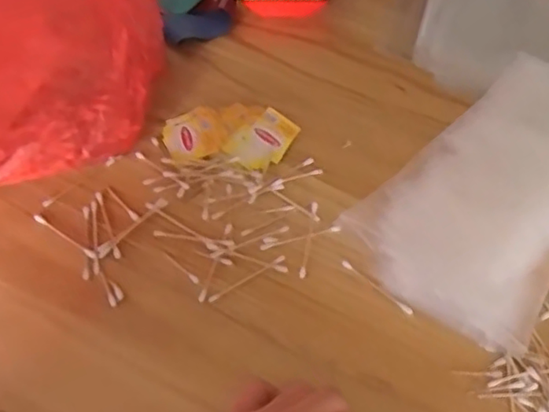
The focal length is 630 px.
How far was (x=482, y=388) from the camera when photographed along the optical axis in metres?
0.470

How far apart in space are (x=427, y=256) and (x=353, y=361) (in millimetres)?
101

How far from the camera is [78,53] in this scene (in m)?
0.535

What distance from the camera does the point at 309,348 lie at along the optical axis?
1.652 ft

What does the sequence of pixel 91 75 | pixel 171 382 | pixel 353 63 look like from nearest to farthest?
pixel 171 382 → pixel 91 75 → pixel 353 63

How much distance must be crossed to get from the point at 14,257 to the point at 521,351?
418 mm

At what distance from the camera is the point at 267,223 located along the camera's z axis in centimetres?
55.5

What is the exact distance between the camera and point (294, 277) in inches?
20.85

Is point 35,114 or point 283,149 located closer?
point 35,114

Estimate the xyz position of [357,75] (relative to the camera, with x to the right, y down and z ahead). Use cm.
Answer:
(8.6, -13.4, 63.5)

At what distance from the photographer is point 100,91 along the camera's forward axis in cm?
56.4

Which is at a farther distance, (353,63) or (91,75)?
(353,63)

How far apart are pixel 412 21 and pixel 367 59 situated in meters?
0.079

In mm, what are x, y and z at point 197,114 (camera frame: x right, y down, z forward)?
(-73, -90, 623)

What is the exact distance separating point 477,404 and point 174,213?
0.297 meters

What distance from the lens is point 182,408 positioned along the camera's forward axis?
48.3 centimetres

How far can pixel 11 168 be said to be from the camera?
563 mm

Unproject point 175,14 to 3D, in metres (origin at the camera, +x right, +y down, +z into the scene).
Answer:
(-0.105, -0.208, 0.689)

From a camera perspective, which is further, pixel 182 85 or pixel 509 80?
pixel 182 85

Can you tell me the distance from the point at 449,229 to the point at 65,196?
0.339m

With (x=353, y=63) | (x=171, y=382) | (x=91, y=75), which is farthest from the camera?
(x=353, y=63)

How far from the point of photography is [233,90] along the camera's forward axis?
643 millimetres

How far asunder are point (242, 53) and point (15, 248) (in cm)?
29.2
